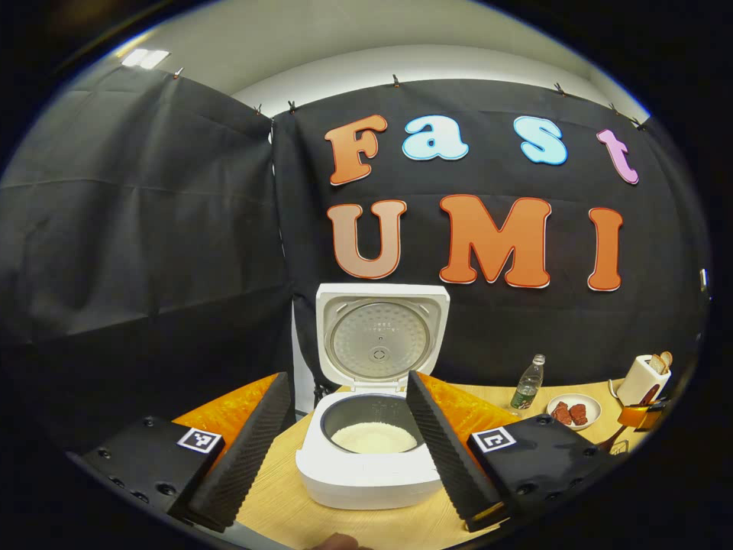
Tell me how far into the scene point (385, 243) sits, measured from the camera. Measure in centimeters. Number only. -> 85.9
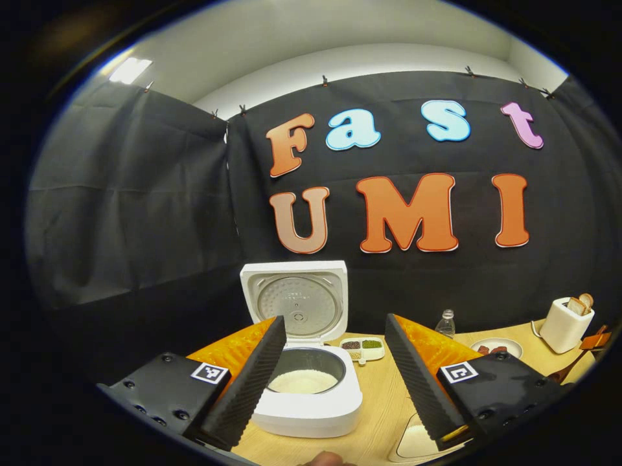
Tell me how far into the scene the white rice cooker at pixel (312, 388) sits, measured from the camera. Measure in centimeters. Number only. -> 36.4
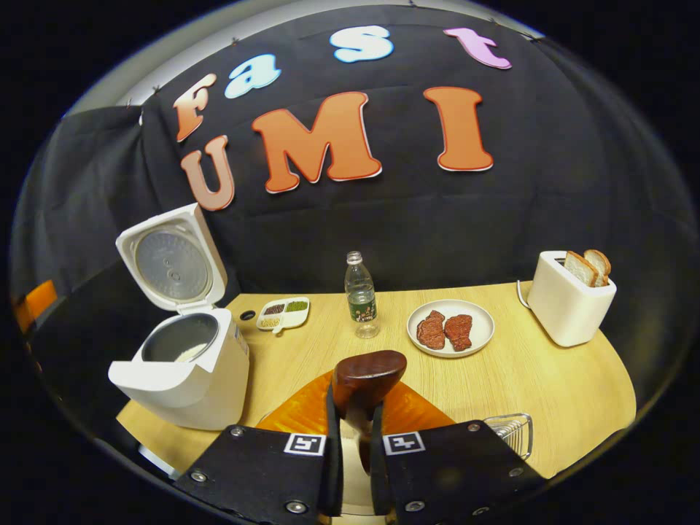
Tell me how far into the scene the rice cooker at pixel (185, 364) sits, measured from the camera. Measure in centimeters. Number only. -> 22.7
